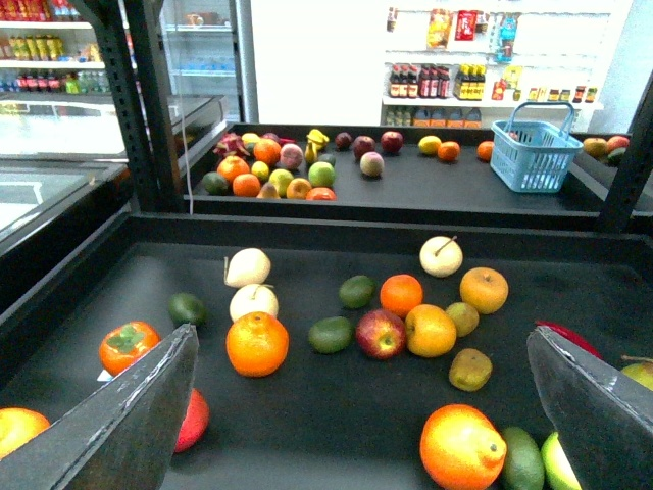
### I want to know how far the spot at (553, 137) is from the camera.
150.3 centimeters.

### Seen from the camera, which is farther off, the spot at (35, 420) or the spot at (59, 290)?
The spot at (59, 290).

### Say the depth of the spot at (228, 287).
85.6 centimeters.

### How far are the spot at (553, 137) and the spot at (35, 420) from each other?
169.4 centimeters.

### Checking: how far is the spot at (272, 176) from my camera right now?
134.0 centimeters.

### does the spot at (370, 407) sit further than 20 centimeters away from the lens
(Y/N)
Y.

